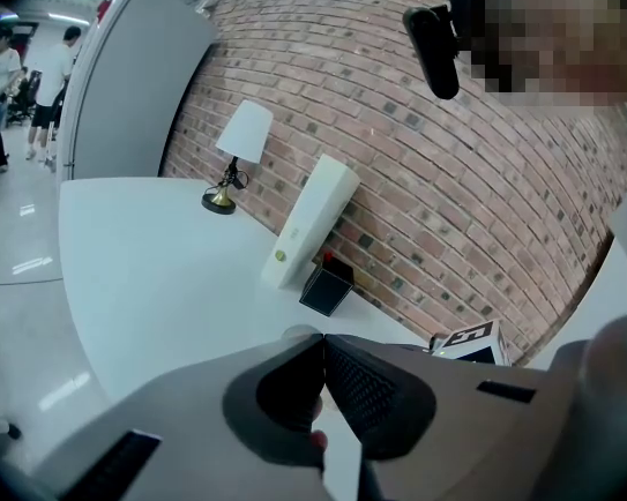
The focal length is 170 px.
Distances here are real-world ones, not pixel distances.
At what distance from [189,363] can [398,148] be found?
27.97 inches

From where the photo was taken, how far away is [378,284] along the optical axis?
59.7 centimetres

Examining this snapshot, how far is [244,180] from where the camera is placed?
68.3cm

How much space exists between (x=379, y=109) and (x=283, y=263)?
0.566 m

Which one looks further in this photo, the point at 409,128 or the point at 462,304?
the point at 462,304

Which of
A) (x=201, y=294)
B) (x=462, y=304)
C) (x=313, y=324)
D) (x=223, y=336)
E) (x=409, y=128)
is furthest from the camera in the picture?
(x=462, y=304)

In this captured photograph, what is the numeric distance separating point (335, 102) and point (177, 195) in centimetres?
65.3

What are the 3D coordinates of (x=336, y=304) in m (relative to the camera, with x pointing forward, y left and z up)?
(0.416, -0.056, -0.133)

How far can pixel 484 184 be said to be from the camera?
0.380 meters

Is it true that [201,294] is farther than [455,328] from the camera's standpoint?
No

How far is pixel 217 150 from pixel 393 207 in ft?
2.674

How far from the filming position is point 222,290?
1.147 feet

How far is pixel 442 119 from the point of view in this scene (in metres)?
0.379

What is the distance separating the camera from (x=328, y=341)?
0.098m

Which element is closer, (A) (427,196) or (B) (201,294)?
(B) (201,294)

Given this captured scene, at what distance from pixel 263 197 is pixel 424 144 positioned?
60.9 centimetres

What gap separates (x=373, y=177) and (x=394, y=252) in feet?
0.852

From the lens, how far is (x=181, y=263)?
0.343 m

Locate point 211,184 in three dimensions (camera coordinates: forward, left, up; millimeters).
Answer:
(769, 502, 322)

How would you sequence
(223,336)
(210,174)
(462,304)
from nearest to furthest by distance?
(223,336)
(462,304)
(210,174)

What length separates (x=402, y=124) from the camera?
433 millimetres

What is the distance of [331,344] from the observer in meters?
0.095

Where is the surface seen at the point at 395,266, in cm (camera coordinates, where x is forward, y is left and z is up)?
(55.8, -28.2, -5.5)
